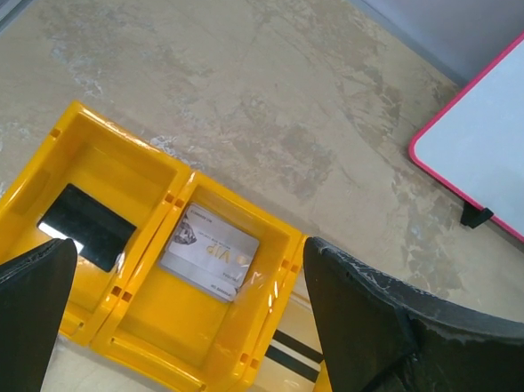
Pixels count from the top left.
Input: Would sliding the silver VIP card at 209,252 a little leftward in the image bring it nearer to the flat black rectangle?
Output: Yes.
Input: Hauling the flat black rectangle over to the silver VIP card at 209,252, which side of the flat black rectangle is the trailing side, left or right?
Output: Left.
